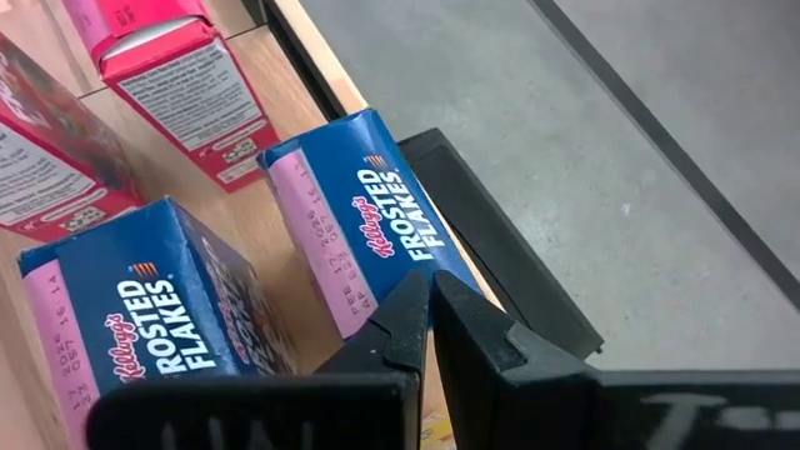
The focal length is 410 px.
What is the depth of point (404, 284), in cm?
9.4
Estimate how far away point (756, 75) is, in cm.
143.5
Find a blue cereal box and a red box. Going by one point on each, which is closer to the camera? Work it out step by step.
Blue cereal box: pixel (368, 230), depth ~ 11.3 cm
Red box: pixel (68, 189), depth ~ 16.7 cm
Depths: 11.3 < 16.7
Closer: blue cereal box
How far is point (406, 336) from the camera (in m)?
0.069
